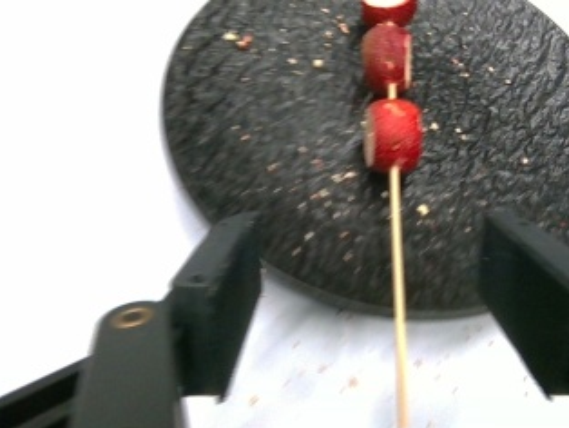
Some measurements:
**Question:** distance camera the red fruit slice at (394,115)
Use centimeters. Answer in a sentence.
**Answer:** Relative to the camera, the red fruit slice at (394,115) sits at a depth of 16 centimeters.

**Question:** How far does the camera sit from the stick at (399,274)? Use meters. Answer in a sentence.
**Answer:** Along the camera's viewing axis, the stick at (399,274) is 0.14 meters out.

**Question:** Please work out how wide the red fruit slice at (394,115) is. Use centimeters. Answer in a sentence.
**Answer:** The real width of the red fruit slice at (394,115) is roughly 2 centimeters.

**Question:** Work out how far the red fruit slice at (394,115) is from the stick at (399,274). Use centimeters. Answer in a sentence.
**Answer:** The distance separating the red fruit slice at (394,115) and the stick at (399,274) is roughly 6 centimeters.

